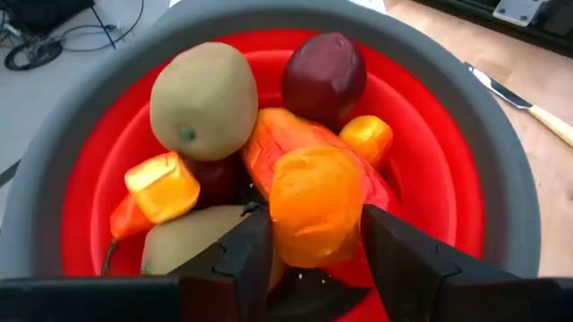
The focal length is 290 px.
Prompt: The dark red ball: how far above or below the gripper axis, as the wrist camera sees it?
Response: Up by 4.7 centimeters

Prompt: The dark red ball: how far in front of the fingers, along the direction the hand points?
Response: 4.9 centimeters

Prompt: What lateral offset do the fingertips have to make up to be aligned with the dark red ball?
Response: Right by 0.6 centimeters

